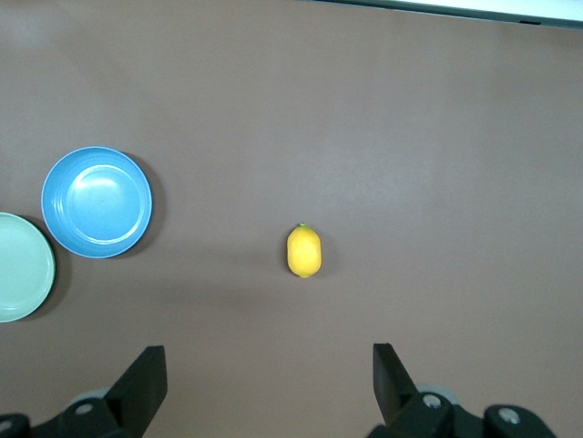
How much more must the gripper move forward for its fingers to be level with the lemon at pixel (304, 250) (millimetres)? 416 millimeters
hmm, the lemon at pixel (304, 250)... left of my hand or right? right
